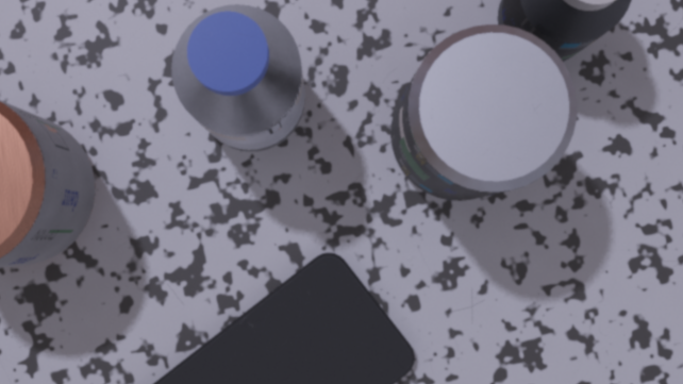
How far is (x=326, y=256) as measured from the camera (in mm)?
550

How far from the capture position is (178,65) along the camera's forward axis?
0.451 metres

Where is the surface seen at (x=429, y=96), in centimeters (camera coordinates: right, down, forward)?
(3.4, -3.7, 43.9)

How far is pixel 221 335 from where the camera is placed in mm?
548

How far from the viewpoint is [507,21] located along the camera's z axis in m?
0.538

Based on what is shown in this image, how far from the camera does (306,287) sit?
0.549m

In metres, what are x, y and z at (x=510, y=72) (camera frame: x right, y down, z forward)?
(0.065, -0.046, 0.440)

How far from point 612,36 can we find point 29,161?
292 mm

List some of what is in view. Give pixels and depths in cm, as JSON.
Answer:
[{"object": "phone", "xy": [276, 369], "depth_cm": 54.8}, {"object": "can", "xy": [484, 114], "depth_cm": 44.0}]

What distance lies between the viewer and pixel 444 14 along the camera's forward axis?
0.564 meters

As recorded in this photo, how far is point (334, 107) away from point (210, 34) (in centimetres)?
15.3

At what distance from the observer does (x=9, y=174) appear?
17.61 inches

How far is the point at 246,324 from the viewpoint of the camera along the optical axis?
0.548 metres
